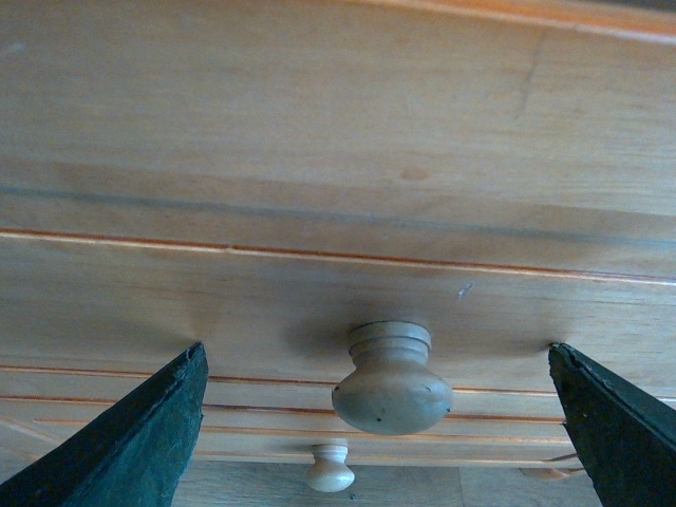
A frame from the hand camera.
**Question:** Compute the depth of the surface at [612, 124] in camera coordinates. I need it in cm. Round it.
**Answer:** The camera is 5 cm from the surface at [612, 124].

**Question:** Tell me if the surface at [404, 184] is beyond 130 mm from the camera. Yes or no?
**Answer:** No

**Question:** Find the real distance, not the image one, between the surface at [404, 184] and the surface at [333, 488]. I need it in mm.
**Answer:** I get 211 mm.

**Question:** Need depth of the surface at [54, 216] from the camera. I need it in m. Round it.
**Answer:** 0.06 m.

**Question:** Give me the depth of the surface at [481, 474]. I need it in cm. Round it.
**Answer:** Maybe 41 cm.

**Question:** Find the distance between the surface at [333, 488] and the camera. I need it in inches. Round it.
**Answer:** Around 9 in.

